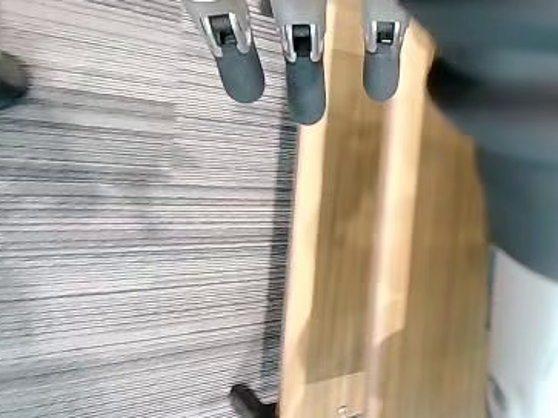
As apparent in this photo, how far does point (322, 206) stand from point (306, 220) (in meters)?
0.025

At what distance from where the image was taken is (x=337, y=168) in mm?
556

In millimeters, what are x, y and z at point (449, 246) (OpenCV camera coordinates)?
(160, 35, 418)

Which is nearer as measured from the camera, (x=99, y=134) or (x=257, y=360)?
(x=99, y=134)

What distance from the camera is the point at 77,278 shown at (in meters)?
0.553

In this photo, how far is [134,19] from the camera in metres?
0.535

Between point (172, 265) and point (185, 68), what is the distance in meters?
0.238

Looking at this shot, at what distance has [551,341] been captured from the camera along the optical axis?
0.207 feet

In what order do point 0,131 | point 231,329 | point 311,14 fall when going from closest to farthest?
point 311,14 → point 0,131 → point 231,329

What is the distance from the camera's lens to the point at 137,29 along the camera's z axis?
1.766ft

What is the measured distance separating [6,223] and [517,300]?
54.7 cm

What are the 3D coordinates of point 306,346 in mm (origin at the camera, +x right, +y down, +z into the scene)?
(36, 165, 575)

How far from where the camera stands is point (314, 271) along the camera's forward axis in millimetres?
566

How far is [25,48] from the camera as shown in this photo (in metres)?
0.501

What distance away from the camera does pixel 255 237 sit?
638 mm

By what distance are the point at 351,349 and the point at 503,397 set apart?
0.550 metres

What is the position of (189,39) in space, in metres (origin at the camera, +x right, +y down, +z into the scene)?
(-0.105, -0.204, 0.562)

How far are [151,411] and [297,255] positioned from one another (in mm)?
258

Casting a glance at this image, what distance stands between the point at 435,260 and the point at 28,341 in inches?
16.90

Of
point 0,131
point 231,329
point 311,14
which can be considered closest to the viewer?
point 311,14

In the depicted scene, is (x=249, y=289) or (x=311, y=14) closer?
(x=311, y=14)

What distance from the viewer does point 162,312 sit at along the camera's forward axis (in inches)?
23.53

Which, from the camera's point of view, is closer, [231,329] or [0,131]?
[0,131]
